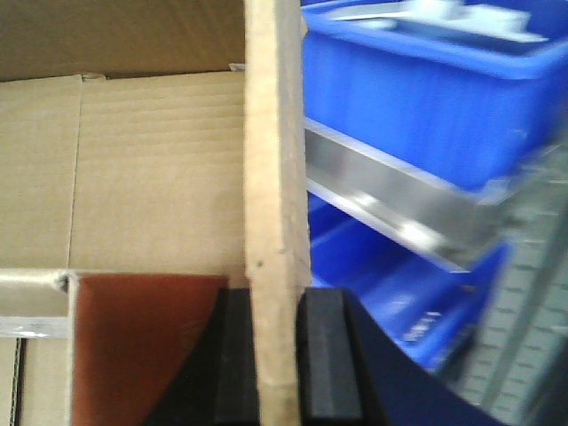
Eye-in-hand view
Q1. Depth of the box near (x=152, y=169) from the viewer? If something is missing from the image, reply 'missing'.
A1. About 269 mm

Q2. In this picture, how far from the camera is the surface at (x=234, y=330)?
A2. About 85 mm

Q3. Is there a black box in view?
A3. Nope

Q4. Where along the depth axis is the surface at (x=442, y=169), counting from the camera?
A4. About 495 mm

